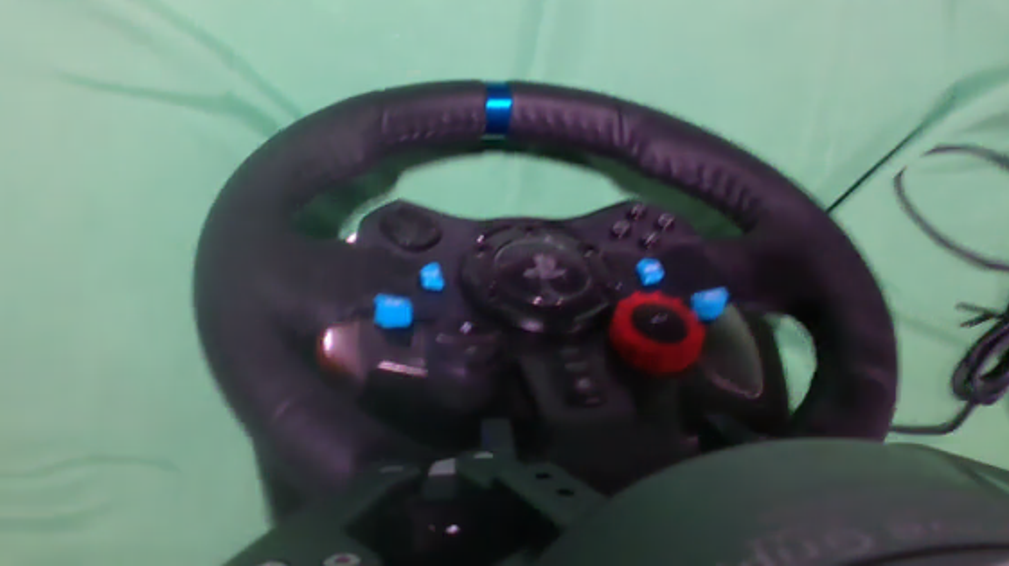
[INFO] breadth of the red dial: 3.4 centimetres.
